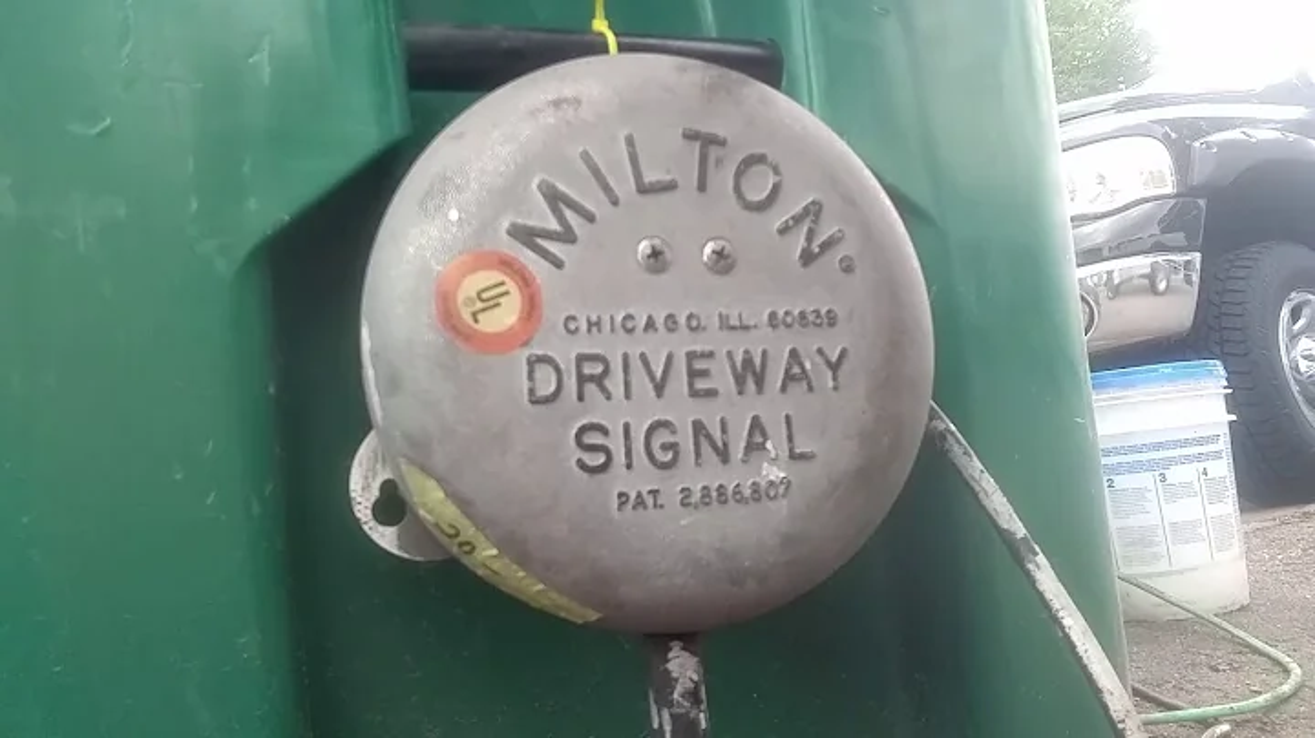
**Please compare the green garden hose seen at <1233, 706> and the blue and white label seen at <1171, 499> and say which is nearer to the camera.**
green garden hose

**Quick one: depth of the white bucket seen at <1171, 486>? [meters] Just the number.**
3.01

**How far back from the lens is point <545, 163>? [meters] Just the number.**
1.36

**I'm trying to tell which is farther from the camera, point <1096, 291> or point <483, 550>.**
point <1096, 291>

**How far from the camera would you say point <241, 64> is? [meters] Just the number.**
1.42

